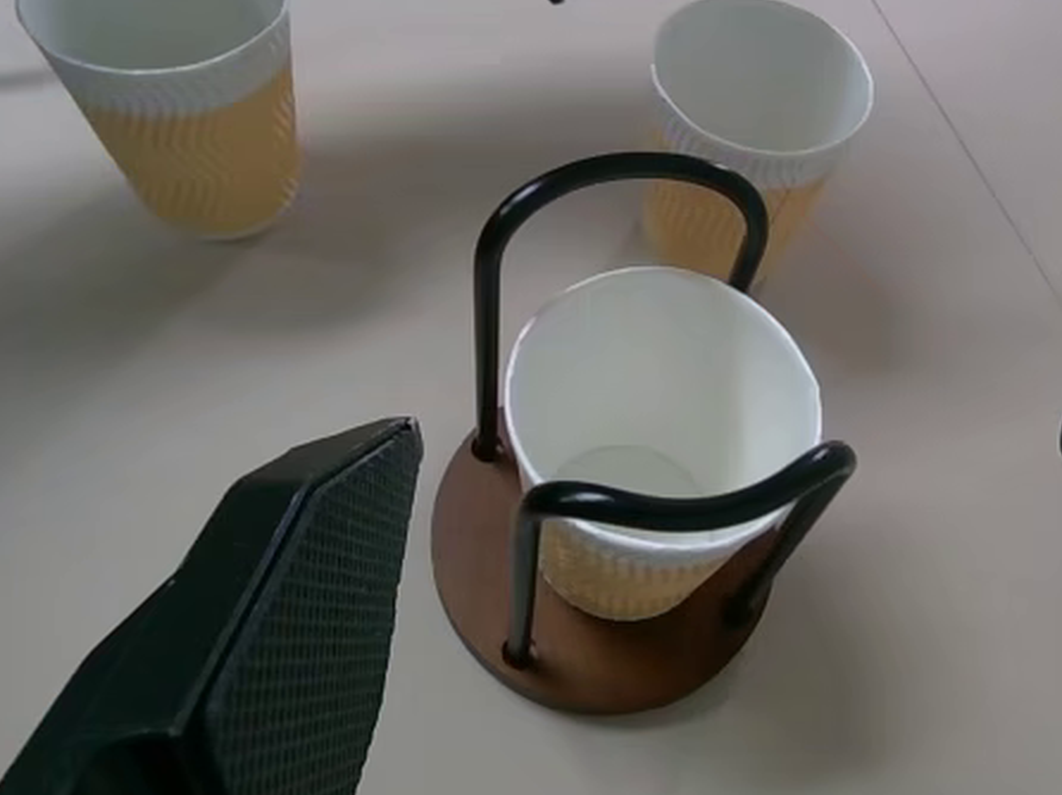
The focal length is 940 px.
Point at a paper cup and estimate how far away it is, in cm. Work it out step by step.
Location: (153, 10)
Endpoints: (93, 129), (287, 0)
Span in pixels = sqrt((287 - 93)^2 + (129 - 0)^2) = 233 px
Real span ≈ 6.8 cm
Distance from the camera = focal length * real span / span in pixels = 940 * 6.8 / 233 = 27.4 cm
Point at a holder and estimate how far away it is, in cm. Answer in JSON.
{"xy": [575, 662], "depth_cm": 25.5}
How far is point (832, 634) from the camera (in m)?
0.281
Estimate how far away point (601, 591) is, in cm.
23.0
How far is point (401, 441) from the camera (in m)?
0.097
